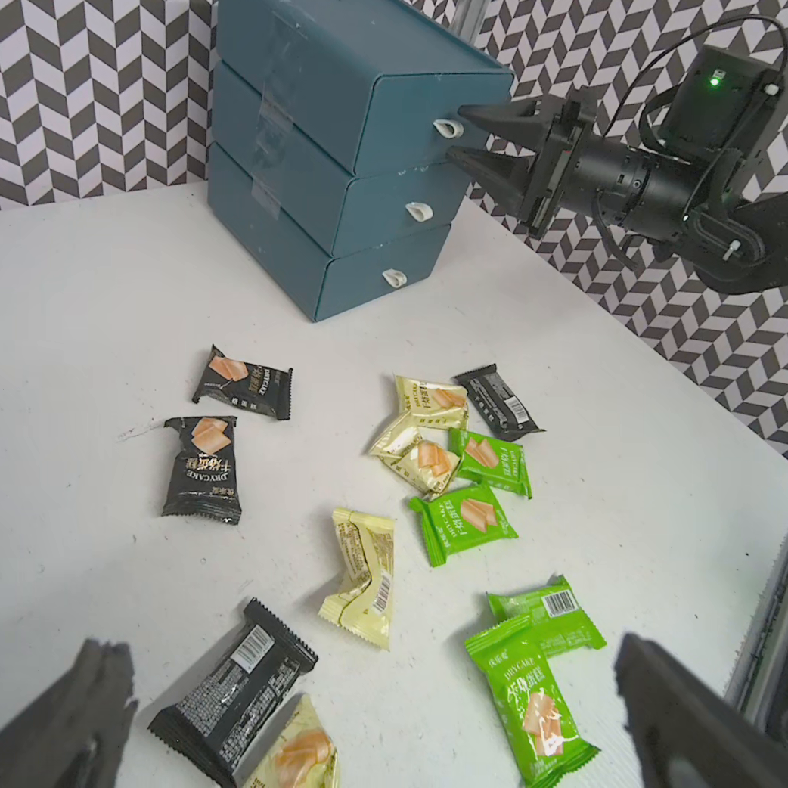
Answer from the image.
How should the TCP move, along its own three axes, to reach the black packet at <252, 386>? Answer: In the end effector's own frame, reaching the black packet at <252, 386> takes a move of 0.075 metres to the left, 0.132 metres down and 0.322 metres forward.
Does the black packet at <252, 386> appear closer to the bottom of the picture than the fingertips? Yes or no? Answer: No.
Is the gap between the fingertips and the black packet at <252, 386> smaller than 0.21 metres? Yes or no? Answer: no
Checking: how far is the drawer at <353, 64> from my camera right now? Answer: The camera is 0.383 metres from the drawer at <353, 64>.
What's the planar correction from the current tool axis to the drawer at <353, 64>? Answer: To line the gripper up with the drawer at <353, 64> in its own frame, it should move 0.010 metres to the right and 0.101 metres up.
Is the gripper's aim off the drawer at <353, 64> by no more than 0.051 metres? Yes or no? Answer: no
